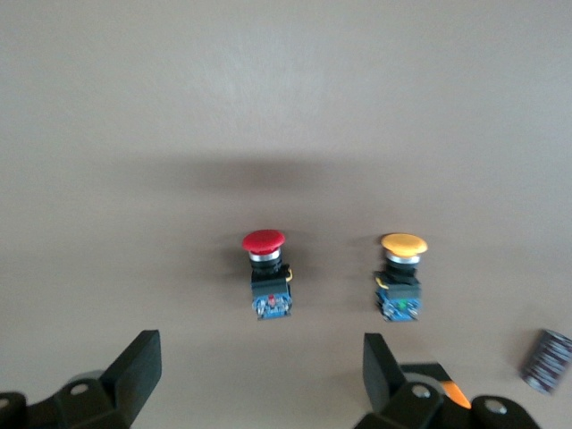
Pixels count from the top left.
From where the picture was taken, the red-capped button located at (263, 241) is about 309 mm away.
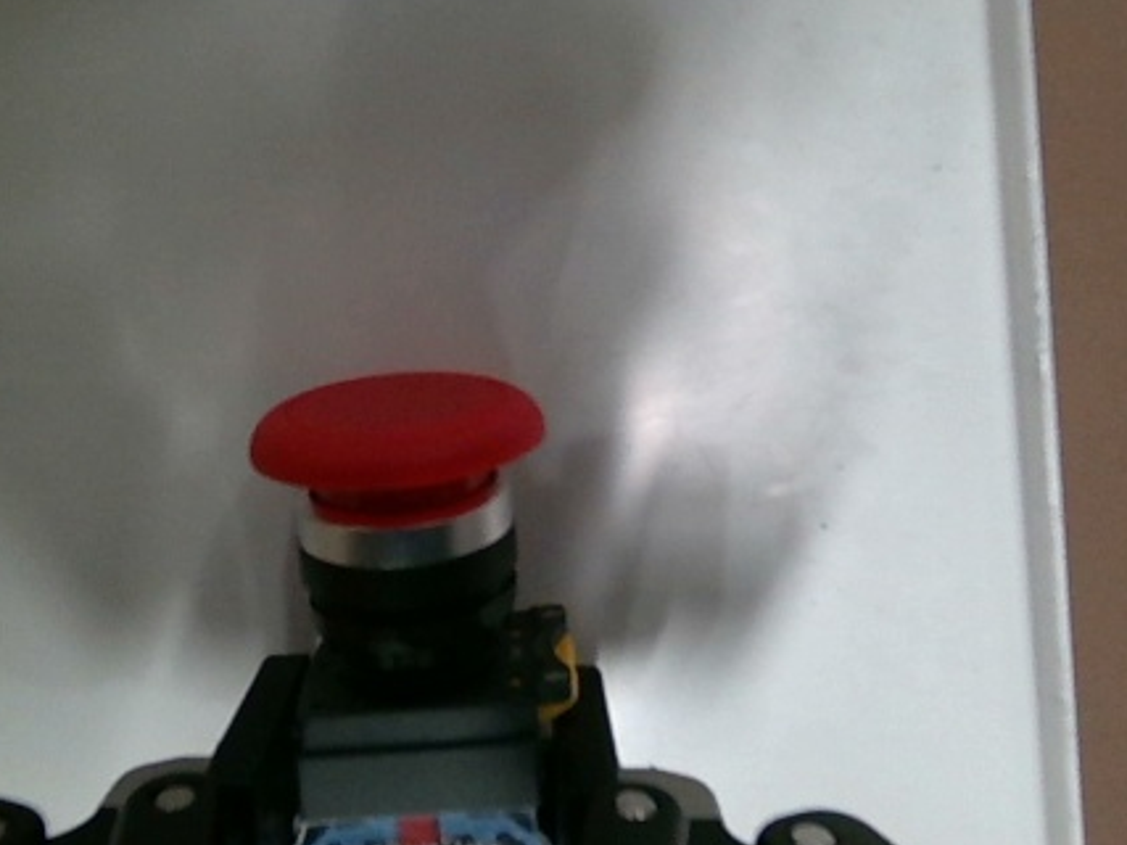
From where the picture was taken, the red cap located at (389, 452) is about 133 mm away.
